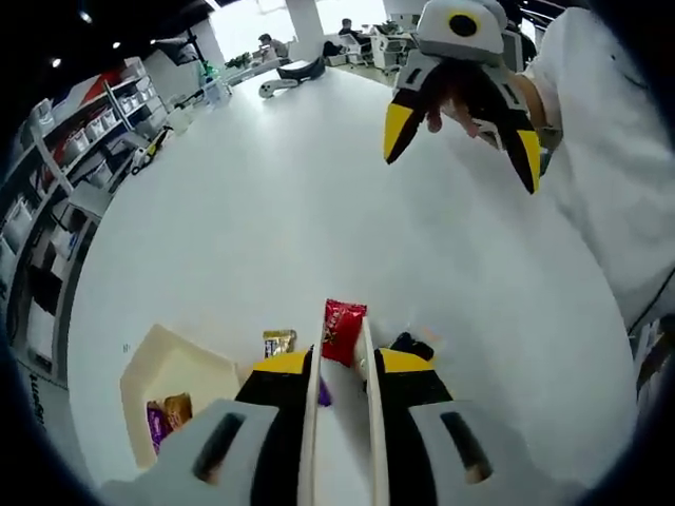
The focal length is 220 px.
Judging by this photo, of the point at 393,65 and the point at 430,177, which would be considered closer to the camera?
the point at 430,177

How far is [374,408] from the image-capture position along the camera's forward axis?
0.203ft

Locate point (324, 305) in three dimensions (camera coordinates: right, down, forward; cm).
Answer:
(-1.4, 4.1, 16.9)

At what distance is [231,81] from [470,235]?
10.847 feet

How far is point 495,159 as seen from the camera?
22.6cm

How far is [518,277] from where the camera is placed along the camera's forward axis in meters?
0.146

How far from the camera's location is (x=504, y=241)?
166 mm

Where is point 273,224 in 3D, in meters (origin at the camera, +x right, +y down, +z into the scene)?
(-0.073, -0.030, 0.227)

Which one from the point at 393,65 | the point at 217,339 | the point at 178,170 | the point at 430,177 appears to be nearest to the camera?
the point at 217,339

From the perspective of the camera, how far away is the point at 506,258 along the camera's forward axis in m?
0.157

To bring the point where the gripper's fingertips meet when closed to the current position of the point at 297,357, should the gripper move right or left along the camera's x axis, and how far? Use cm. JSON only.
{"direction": "left", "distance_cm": 1.8}

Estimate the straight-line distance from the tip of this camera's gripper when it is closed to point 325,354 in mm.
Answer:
31

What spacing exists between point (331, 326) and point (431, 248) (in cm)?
10.4

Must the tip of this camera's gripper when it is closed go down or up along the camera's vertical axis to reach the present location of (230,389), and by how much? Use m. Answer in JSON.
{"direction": "down", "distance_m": 0.058}

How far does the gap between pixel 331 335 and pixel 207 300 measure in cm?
13.5

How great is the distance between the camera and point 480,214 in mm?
186

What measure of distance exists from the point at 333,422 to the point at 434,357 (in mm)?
83

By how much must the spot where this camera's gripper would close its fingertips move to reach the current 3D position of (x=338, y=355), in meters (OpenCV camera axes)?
(0.000, 0.021, 0.018)

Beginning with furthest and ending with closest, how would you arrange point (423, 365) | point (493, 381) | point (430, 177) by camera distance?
1. point (430, 177)
2. point (493, 381)
3. point (423, 365)

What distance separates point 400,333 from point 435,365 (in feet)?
0.115

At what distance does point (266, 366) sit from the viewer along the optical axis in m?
0.083

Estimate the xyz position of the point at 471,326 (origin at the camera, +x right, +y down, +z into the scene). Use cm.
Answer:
(9.5, 5.5, 13.7)

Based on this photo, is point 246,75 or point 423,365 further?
point 246,75

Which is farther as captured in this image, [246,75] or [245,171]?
[246,75]

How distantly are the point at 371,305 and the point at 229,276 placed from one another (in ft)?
0.463

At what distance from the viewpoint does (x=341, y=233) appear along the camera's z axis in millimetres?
203

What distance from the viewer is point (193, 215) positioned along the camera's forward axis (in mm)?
276
